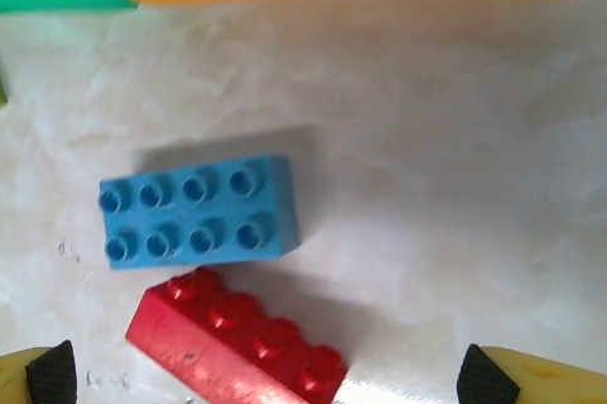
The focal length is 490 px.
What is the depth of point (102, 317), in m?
0.195
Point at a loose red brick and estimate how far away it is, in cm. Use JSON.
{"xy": [237, 362], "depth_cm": 14.1}
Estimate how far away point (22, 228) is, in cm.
20.8
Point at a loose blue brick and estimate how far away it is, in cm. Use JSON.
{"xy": [200, 212], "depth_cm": 15.5}
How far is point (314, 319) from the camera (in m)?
0.163
